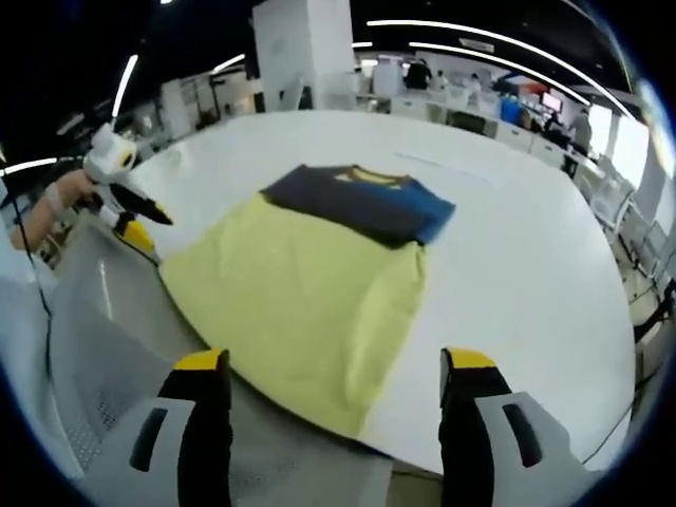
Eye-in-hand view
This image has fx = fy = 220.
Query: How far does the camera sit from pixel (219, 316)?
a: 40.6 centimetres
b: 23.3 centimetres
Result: b
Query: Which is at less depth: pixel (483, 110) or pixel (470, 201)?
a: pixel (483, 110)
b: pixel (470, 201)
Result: b
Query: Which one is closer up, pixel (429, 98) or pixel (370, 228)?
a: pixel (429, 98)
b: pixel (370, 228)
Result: b
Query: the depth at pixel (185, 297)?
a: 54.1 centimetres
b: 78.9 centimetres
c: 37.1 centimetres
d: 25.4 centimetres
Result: d
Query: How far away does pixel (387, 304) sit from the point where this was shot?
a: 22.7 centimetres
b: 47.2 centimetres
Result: a
